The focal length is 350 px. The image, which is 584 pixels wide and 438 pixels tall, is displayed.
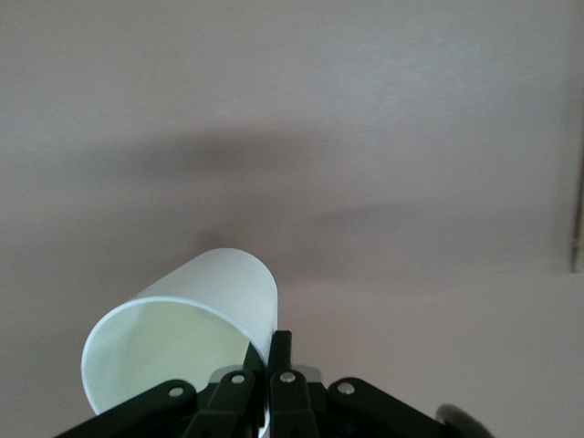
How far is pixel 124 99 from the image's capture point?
0.253 meters

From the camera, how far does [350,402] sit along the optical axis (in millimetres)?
102

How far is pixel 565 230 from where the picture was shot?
0.272 meters

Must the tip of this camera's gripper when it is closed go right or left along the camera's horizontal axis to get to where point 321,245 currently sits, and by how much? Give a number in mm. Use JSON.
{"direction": "right", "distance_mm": 33}

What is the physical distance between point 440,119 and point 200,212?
191 millimetres

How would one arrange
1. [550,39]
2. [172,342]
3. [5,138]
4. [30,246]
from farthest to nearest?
[30,246] → [5,138] → [550,39] → [172,342]

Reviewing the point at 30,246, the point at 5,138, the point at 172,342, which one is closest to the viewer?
the point at 172,342

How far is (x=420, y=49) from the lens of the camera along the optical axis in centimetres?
23.9

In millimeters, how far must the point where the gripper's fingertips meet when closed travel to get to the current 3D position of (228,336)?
54

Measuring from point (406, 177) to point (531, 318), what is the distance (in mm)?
166

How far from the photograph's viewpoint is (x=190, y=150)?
0.262 metres

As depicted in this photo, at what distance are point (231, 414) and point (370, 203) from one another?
20.3 centimetres

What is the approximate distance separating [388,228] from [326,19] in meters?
0.155

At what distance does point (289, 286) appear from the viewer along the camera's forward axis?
29.1 cm

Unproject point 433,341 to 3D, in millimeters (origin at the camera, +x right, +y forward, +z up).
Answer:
(120, 302, -104)

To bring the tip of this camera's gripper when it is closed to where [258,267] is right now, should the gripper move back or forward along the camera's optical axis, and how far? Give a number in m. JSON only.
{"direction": "forward", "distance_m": 0.037}

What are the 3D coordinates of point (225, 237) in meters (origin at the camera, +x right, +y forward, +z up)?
(-0.054, 0.280, -0.014)

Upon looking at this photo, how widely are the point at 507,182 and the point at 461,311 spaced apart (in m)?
0.111

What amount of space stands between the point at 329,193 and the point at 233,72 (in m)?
0.111

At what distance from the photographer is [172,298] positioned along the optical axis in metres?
0.128

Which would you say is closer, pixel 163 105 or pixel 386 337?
pixel 163 105

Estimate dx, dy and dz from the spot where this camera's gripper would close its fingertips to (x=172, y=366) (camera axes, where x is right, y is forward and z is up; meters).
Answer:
(-0.052, 0.016, -0.015)

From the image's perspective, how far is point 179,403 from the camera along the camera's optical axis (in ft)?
0.341

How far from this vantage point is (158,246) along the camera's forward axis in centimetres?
28.4

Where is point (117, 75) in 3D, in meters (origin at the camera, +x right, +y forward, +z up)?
(-0.125, 0.248, 0.103)

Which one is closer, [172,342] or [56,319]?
[172,342]

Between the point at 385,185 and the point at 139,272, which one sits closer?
the point at 385,185
